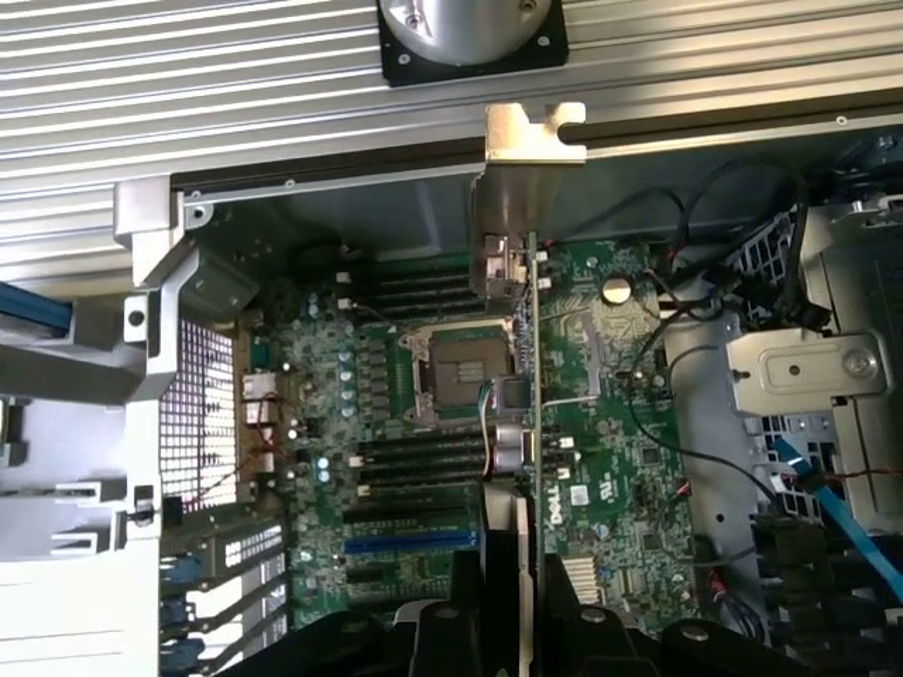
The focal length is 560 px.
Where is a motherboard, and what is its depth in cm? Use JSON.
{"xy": [387, 387], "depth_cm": 41.4}
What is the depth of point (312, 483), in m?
0.41
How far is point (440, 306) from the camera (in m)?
0.42
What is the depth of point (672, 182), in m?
0.32
